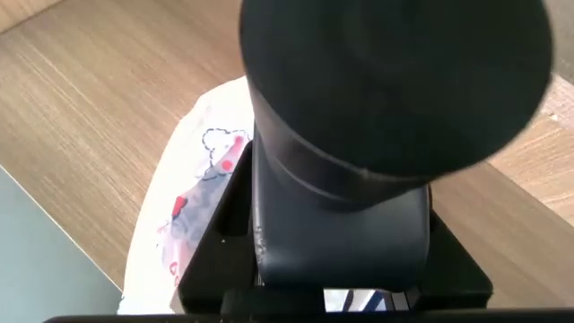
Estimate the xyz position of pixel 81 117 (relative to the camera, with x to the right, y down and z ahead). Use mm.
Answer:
(-268, -56, 377)

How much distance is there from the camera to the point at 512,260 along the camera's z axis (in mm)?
410

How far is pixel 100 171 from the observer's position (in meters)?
0.357

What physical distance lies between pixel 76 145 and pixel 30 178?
0.201 ft

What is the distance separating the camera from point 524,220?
0.428 metres

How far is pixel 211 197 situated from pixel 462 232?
0.350m

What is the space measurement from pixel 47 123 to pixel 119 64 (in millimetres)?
119

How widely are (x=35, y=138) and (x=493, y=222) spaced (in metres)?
0.630

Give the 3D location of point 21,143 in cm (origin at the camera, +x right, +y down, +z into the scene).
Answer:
(-32.8, -2.1, 35.8)

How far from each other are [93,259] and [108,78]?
0.781 ft

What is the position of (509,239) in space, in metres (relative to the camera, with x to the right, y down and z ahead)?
(0.321, 0.114, 0.418)

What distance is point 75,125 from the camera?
373mm

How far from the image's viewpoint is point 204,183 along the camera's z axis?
0.369 metres

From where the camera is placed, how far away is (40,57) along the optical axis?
0.398 m

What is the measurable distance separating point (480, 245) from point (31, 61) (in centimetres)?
67.1

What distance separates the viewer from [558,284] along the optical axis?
408mm

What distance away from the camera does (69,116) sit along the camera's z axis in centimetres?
37.6

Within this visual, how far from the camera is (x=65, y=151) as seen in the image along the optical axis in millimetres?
360
